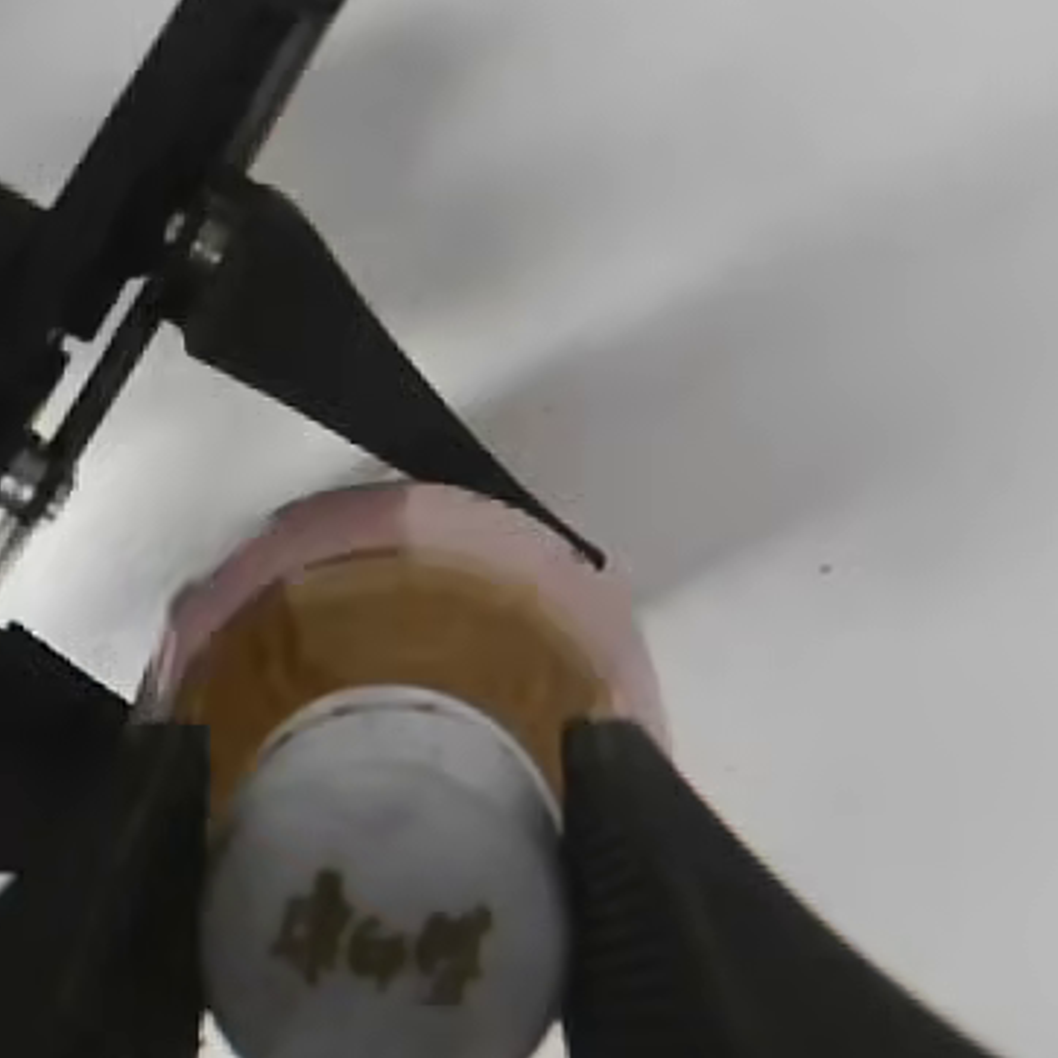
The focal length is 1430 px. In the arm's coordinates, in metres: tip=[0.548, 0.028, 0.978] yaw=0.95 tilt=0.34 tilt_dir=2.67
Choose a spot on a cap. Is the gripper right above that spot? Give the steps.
Cap: pixel (384, 957)
Where the gripper would land: (390, 831)
Error right in the picture ≈ 0.000 m
Error up in the picture ≈ -0.006 m
Picture right, in the arm's axes = (cos(yaw), sin(yaw)) = (cos(0.95), sin(0.95)) = (0.582, 0.813)
Picture up, in the arm's axes = (-sin(yaw), cos(yaw)) = (-0.813, 0.582)
Move = error right × picture right + error up × picture up = 0.000 × (0.582, 0.813) + (-0.006) × (-0.813, 0.582) = (0.005, -0.003) m
Goal = tip + move = (0.548, 0.028) + (0.005, -0.003) = (0.553, 0.025) m
Length of the move = √(0.005² + (-0.003)²) = 0.006 m
Lined up (within 0.02 m)? 0.006 < 0.02, so yes
